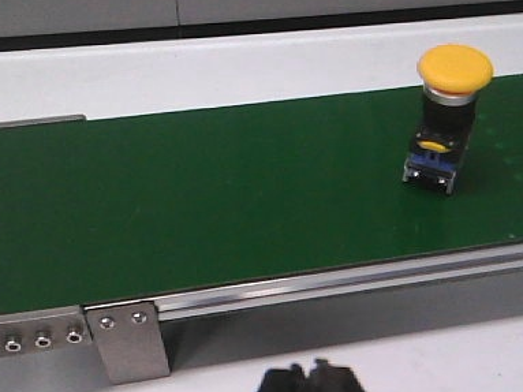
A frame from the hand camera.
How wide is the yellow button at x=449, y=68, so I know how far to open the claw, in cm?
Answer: 3.6
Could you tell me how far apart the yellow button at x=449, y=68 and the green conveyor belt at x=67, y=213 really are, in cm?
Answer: 21.9
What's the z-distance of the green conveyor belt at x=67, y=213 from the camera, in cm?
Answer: 37.3
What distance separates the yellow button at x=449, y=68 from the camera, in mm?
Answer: 333
